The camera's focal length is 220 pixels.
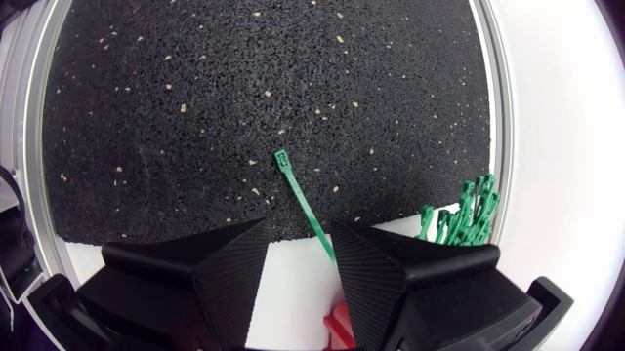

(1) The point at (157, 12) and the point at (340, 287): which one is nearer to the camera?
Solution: The point at (157, 12)
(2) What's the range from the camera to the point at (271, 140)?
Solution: Approximately 155 millimetres
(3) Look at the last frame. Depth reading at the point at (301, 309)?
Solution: Approximately 192 millimetres
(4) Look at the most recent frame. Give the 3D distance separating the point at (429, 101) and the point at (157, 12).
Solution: Approximately 275 millimetres
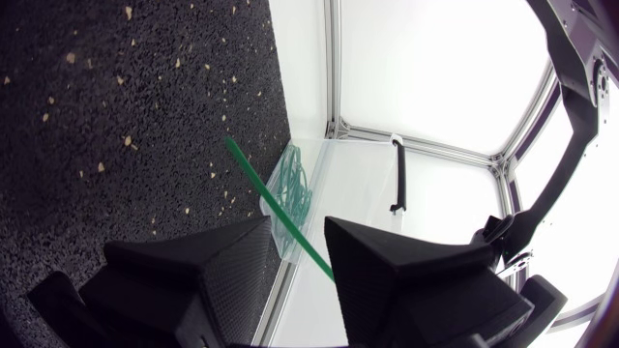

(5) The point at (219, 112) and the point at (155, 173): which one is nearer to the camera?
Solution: The point at (155, 173)
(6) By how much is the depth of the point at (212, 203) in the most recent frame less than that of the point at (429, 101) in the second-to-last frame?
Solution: 29 millimetres
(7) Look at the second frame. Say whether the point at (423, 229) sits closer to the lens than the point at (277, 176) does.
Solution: No
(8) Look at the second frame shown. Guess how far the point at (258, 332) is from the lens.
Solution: Approximately 415 millimetres
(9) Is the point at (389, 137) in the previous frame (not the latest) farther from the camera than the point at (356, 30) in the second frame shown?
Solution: No
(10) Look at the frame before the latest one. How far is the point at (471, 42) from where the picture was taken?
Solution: Approximately 255 millimetres
